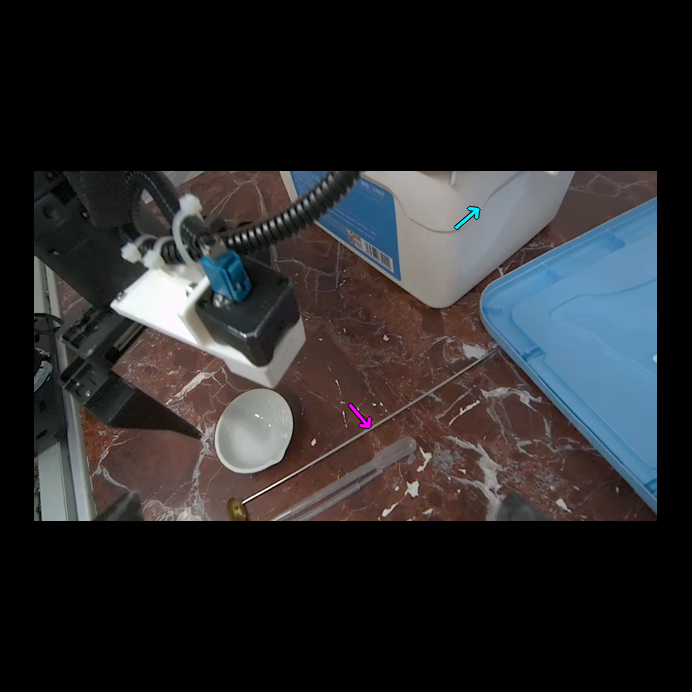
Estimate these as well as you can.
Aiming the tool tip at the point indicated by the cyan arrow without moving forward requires 121 millimeters to the right and 32 millimeters up.
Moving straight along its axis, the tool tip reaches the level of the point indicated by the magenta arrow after 157 millimeters.
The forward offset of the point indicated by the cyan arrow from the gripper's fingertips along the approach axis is 196 millimeters.
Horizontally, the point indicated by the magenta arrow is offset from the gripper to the right.
